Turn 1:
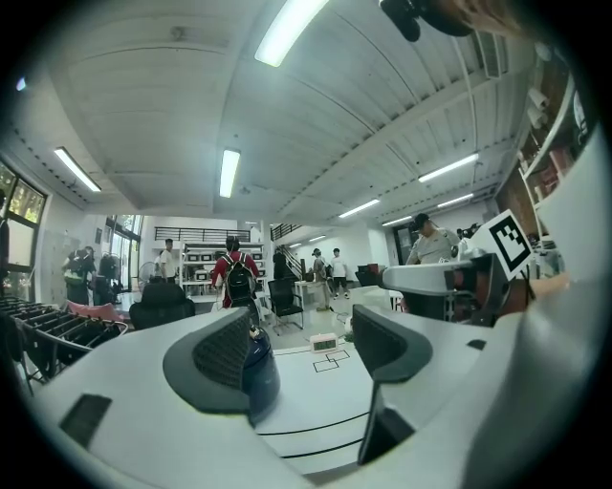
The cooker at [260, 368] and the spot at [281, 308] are 2.41m apart.
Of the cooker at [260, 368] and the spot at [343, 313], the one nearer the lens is the cooker at [260, 368].
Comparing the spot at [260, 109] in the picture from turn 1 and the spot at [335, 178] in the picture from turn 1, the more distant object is the spot at [335, 178] in the picture from turn 1.
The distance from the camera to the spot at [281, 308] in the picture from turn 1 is 2.48m.
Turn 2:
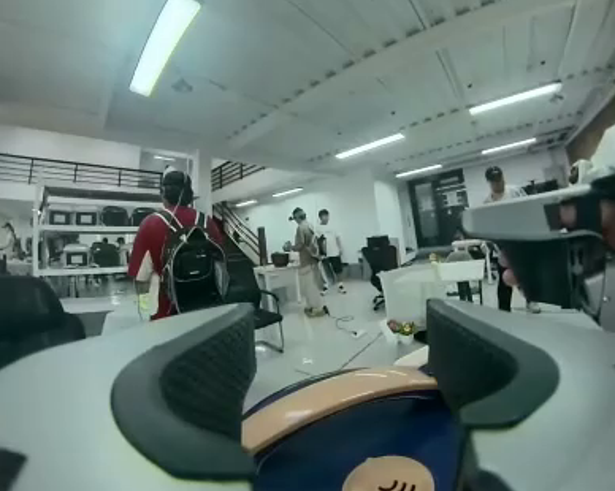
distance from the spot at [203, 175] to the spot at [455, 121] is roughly 4.22m
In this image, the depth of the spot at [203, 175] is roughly 3.48m.
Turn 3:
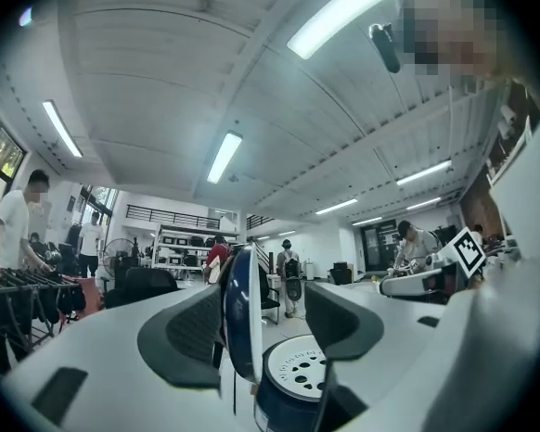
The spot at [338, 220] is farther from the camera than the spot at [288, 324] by 2.70m.
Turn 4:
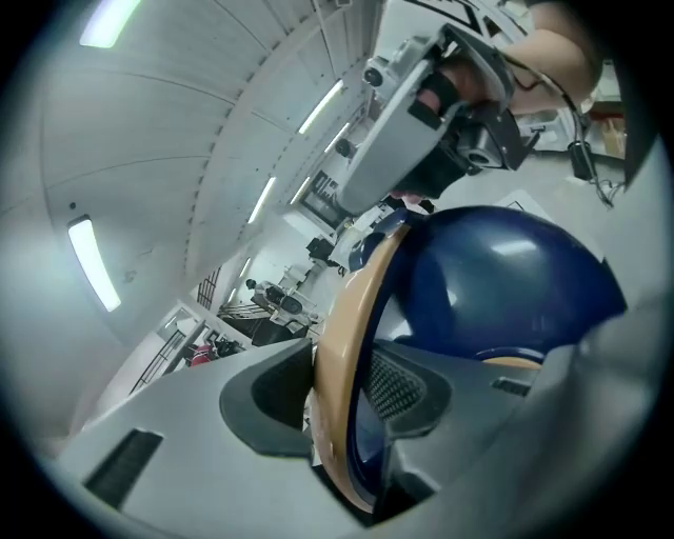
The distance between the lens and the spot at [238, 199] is 2.92m.
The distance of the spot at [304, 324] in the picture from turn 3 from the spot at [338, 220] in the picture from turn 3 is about 3.76m.
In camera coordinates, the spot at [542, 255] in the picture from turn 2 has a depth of 0.13m.
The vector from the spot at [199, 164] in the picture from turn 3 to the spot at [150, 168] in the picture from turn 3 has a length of 1.09m.
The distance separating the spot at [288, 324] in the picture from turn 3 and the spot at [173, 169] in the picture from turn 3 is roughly 3.66m.
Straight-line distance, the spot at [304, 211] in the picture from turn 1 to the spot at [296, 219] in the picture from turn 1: 0.42m.
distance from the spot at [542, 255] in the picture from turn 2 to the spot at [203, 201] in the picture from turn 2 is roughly 3.79m
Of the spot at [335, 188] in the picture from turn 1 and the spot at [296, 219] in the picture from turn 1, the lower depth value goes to the spot at [335, 188] in the picture from turn 1.
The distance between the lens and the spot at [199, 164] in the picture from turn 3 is 2.34m.
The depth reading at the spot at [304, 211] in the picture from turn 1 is 4.40m.
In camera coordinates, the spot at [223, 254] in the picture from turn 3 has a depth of 1.93m.
